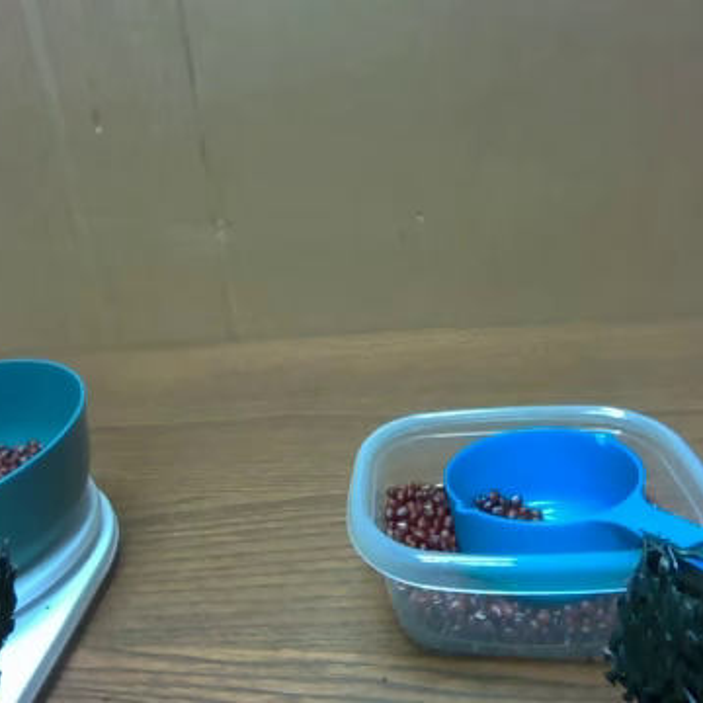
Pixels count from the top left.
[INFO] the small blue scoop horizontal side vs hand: right
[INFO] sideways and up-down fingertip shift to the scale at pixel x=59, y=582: left by 14 centimetres, then down by 18 centimetres
